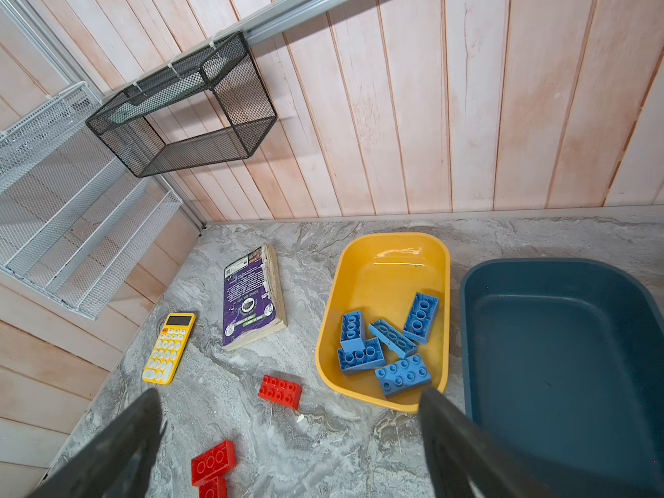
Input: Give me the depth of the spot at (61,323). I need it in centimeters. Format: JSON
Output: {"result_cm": 54.2}
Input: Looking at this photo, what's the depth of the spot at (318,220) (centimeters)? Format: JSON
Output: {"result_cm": 68.9}
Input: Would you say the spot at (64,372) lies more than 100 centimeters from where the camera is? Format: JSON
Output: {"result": false}
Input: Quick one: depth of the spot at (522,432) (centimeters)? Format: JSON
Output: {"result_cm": 34.2}
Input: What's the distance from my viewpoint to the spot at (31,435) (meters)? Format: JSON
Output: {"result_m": 0.502}
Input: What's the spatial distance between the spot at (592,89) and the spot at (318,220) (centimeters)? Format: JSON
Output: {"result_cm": 47.7}
